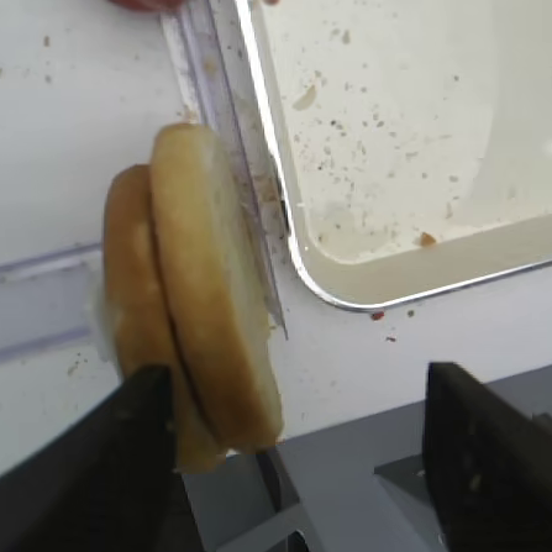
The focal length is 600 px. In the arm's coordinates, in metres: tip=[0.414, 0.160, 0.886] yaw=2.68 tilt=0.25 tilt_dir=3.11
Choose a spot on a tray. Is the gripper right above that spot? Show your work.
Tray: pixel (457, 136)
Going straight down, the gripper lands at: (259, 322)
Error right in the image ~ 0.087 m
Error up in the image ~ 0.045 m
Image right, in the arm's axes = (cos(yaw), sin(yaw)) = (cos(2.68), sin(2.68)) = (-0.895, 0.445)
Image up, in the arm's axes = (-sin(yaw), cos(yaw)) = (-0.445, -0.895)
Move = error right * image right + error up * image up = 0.087 * (-0.895, 0.445) + 0.045 * (-0.445, -0.895) = (-0.098, -0.002) m
Goal = tip + move = (0.414, 0.160) + (-0.098, -0.002) = (0.316, 0.158) m
Length of the move = sqrt((-0.098)**2 + (-0.002)**2) = 0.098 m
Lined up (within 0.02 m)? 0.098 >= 0.02, so no
